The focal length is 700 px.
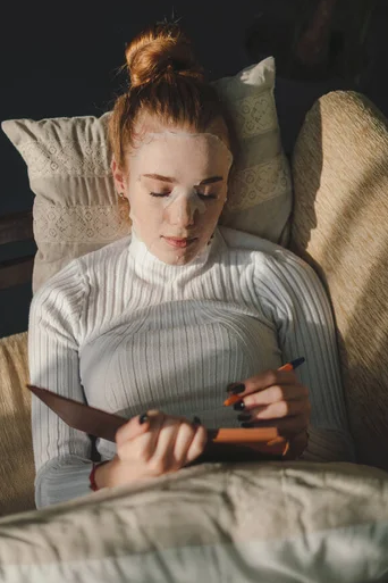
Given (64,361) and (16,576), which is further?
(64,361)

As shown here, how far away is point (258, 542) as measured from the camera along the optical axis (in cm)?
67

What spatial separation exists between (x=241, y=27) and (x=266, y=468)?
73.0 inches

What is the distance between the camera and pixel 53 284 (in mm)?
1249

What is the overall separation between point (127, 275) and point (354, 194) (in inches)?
17.3

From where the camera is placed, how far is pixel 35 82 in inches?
82.3

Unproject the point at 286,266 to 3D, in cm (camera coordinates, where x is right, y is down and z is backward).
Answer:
(17, -5, -129)

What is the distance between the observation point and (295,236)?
1438 mm

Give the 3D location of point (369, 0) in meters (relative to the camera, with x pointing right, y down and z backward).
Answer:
(0.44, -0.72, -1.77)

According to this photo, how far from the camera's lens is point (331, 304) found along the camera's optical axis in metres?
1.30

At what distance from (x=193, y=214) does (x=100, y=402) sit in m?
0.33

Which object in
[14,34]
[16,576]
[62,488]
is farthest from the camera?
[14,34]

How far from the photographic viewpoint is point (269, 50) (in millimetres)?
2262

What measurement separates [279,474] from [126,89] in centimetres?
93

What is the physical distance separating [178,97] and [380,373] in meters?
0.56

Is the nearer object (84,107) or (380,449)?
(380,449)

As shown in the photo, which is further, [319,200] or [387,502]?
[319,200]

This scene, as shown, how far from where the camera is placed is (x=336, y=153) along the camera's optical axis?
135 centimetres

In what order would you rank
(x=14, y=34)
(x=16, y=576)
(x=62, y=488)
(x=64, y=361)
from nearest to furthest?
1. (x=16, y=576)
2. (x=62, y=488)
3. (x=64, y=361)
4. (x=14, y=34)

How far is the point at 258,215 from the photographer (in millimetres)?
1387

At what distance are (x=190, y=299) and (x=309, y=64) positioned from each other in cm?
126

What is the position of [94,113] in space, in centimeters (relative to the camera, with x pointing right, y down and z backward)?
(-31, -55, -217)

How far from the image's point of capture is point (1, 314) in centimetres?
210
